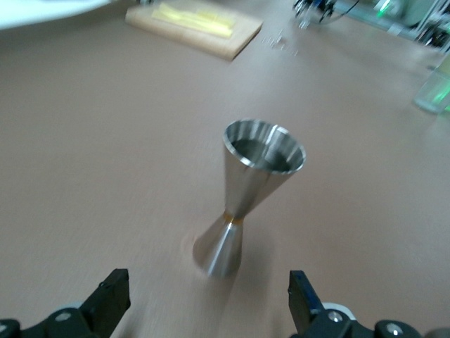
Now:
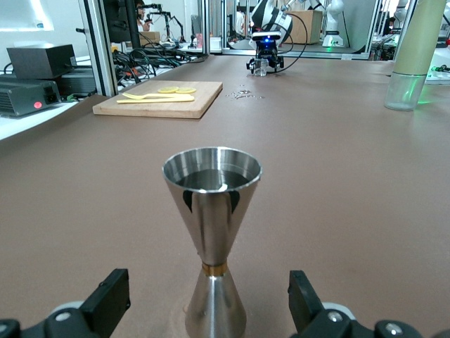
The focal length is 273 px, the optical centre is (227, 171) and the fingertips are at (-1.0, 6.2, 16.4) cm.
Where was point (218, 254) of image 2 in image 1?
[240, 211]
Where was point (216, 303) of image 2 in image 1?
[225, 244]
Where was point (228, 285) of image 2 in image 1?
[238, 235]
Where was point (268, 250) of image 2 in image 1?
[269, 209]
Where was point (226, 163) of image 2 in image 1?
[275, 142]
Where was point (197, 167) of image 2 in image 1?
[250, 136]
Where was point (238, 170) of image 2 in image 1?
[284, 154]
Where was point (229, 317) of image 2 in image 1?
[230, 257]
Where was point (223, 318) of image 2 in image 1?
[225, 256]
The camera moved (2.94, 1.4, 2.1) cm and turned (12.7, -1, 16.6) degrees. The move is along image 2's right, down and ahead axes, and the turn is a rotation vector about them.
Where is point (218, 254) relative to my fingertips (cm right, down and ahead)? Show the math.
Match in image 1: (240, 211)
Lens distortion: small
Corrected for the turn = (240, 211) rotated by (-12.7, 1, -16.6) degrees = (266, 269)
Disparity in x = 266 - 218 = 48 px
Pixels from centre = 266 - 227 = 39 px
Depth = (focal length · move right - pixels from centre · move ahead) / disparity = (273 · 2.94 - 39 · 2.1) / 48 = (802.62 - 81.9) / 48 = 720.72 / 48 = 15.0 cm
Right of the camera = (x - centre x) · depth / focal length = (218 - 227) · 15.0 / 273 = -0.5 cm
Down from the camera = (y - centre y) · depth / focal length = (254 - 171) · 15.0 / 273 = 4.6 cm
Offset = (right, down, depth) - fingertips = (-0.5, 4.6, 15.0) - (-1.0, 6.2, 16.4) = (0.5, -1.6, -1.4) cm
Would closing now pinch that exact spot? no
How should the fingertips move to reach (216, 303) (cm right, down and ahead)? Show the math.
Match in image 1: (225, 244)
Lens distortion: small
Corrected for the turn = (225, 244) rotated by (-12.7, 1, -16.6) degrees = (262, 310)
Disparity in x = 262 - 216 = 46 px
Pixels from centre = 262 - 227 = 35 px
Depth = (focal length · move right - pixels from centre · move ahead) / disparity = (273 · 2.94 - 35 · 2.1) / 46 = (802.62 - 73.5) / 46 = 729.12 / 46 = 15.9 cm
Right of the camera = (x - centre x) · depth / focal length = (216 - 227) · 15.9 / 273 = -0.6 cm
Down from the camera = (y - centre y) · depth / focal length = (303 - 171) · 15.9 / 273 = 7.7 cm
Offset = (right, down, depth) - fingertips = (-0.6, 7.7, 15.9) - (-1.0, 6.2, 16.4) = (0.4, 1.5, -0.5) cm
Would closing now pinch that exact spot? maybe
